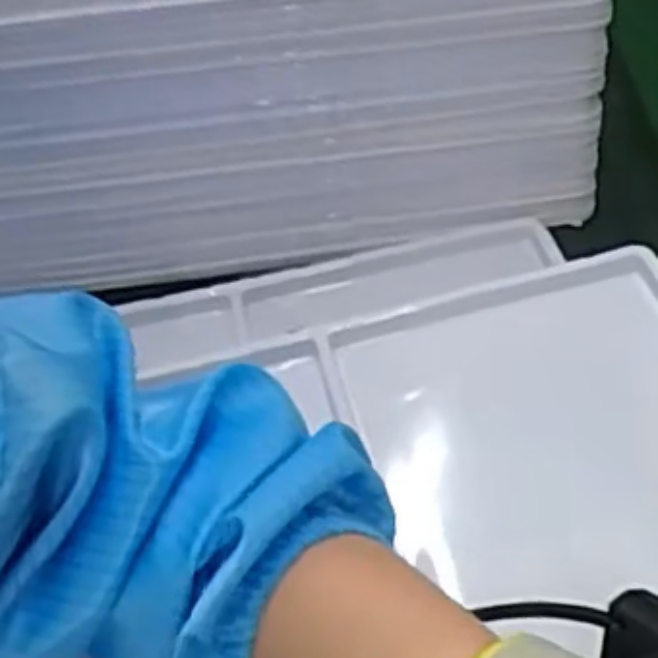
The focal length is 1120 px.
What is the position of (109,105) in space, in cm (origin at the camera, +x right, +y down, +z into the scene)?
(-9.6, -9.9, 50.0)

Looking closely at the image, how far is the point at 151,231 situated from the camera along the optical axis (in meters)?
0.549

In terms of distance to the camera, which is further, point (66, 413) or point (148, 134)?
point (148, 134)

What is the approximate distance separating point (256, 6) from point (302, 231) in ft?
0.406

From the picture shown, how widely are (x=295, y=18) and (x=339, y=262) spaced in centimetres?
13.2

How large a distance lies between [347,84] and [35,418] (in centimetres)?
24.1

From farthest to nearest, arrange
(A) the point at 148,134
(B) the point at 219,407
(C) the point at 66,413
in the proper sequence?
(A) the point at 148,134
(B) the point at 219,407
(C) the point at 66,413

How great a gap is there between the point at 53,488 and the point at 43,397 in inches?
1.13

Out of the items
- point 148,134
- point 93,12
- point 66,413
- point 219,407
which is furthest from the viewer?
point 148,134

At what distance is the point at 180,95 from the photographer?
0.502m

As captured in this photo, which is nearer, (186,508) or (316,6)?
(186,508)

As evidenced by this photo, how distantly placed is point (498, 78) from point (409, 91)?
0.137ft

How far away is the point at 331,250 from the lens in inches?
22.18

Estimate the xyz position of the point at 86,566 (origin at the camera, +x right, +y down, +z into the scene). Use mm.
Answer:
(-74, 72, 351)

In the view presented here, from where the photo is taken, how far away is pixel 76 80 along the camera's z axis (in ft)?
1.603

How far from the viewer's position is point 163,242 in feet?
1.815

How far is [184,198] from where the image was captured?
0.540 metres

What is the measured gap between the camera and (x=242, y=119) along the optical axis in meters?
0.515

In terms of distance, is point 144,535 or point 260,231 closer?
point 144,535

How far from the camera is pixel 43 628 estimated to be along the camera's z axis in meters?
0.348

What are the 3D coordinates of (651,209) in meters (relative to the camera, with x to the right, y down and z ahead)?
(0.176, -0.065, 0.599)

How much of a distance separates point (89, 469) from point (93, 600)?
0.134ft

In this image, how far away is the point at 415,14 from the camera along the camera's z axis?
478 millimetres
